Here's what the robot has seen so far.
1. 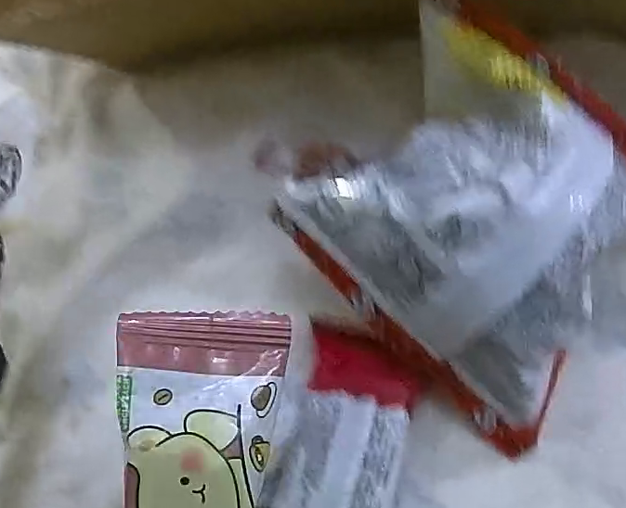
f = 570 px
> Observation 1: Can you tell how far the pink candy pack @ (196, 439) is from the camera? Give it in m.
Roughly 0.110 m.
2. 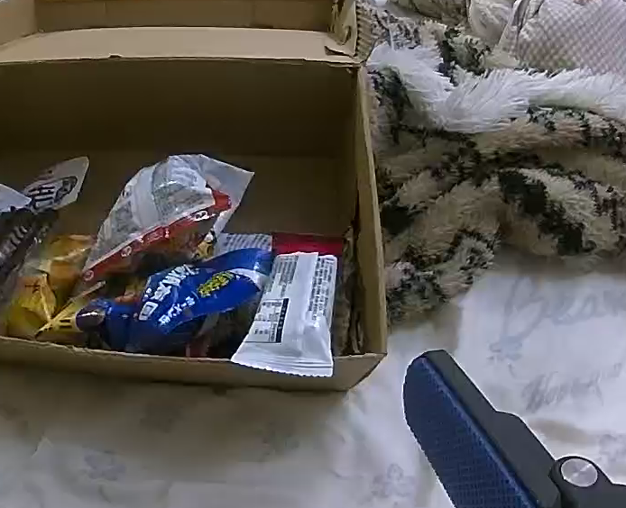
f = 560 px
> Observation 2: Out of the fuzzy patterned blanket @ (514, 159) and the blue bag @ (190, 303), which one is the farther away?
The fuzzy patterned blanket is farther.
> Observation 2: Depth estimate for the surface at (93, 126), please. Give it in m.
Roughly 0.377 m.
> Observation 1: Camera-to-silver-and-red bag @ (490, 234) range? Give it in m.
Depth: 0.131 m.
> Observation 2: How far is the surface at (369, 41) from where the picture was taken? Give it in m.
The depth is 0.339 m.
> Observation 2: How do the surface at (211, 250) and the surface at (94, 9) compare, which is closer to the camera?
The surface at (211, 250), I think.
